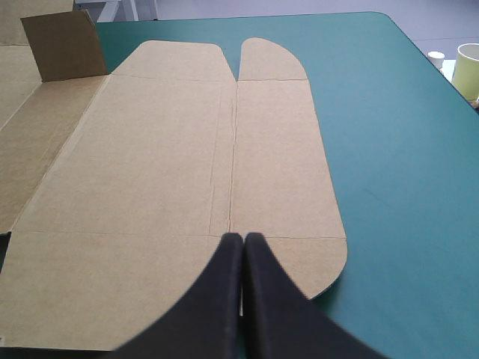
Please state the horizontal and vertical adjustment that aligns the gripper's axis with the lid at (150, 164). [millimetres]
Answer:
You'd move 93 mm to the left and 65 mm down.
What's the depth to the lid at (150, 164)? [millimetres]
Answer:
Depth: 385 mm.
